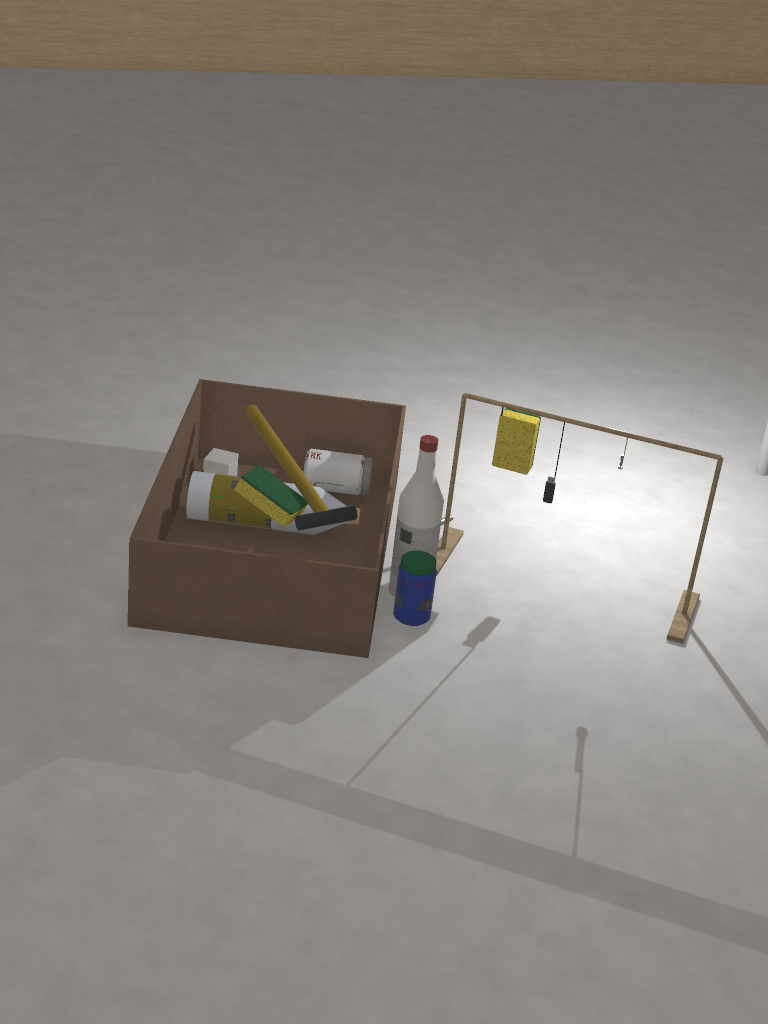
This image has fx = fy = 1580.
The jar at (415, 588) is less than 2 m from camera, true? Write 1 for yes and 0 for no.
0
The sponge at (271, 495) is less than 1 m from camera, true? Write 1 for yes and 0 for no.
0
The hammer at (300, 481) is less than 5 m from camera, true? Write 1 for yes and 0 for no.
1
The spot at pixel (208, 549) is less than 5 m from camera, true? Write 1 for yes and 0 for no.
1
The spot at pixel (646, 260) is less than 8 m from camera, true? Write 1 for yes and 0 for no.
1
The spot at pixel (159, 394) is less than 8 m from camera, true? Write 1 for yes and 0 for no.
1
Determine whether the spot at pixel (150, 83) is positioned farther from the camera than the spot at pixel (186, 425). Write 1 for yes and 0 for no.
1
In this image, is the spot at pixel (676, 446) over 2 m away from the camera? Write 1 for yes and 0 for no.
1
